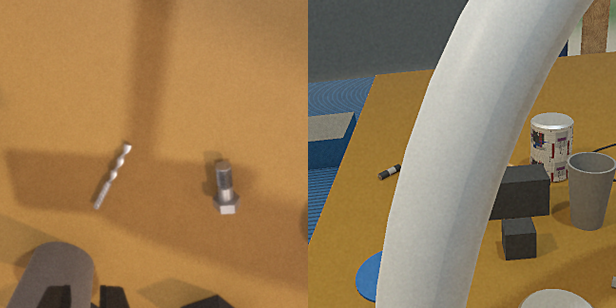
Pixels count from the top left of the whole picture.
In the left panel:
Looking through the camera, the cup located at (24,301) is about 207 millimeters away.
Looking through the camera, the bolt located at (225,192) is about 197 millimeters away.
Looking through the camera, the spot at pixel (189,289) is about 272 millimeters away.
